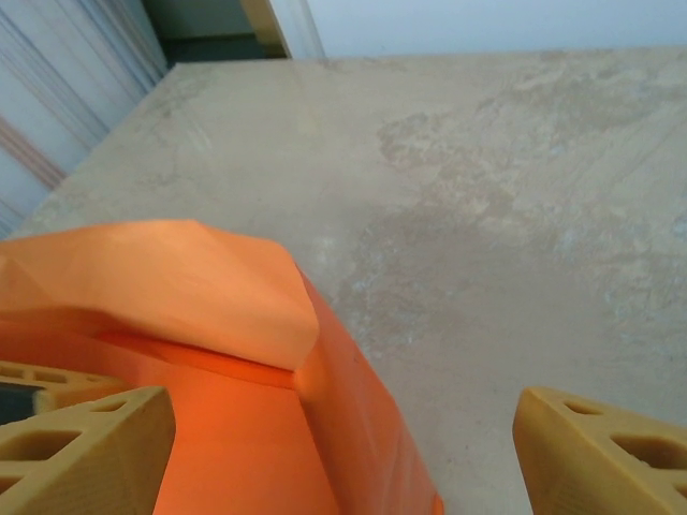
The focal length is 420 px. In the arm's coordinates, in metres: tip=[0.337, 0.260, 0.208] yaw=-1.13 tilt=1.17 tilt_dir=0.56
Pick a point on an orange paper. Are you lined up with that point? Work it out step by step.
Orange paper: at (191, 308)
Where the gripper would land if lowered straight down: (344, 407)
Gap right in the image ≈ -0.059 m
Gap up in the image ≈ 0.044 m
Image right, in the arm's axes = (cos(yaw), sin(yaw)) = (cos(-1.13), sin(-1.13)) = (0.427, -0.904)
Image up, in the arm's axes = (-sin(yaw), cos(yaw)) = (0.904, 0.427)
Move = gap right * image right + gap up * image up = -0.059 * (0.427, -0.904) + 0.044 * (0.904, 0.427) = (0.015, 0.072) m
New position = tip + move = (0.337, 0.260) + (0.015, 0.072) = (0.352, 0.332) m
Length of the move = sqrt(0.015^2 + 0.072^2) = 0.074 m
Lined up (within 0.02 m)? 0.074 >= 0.02, so no
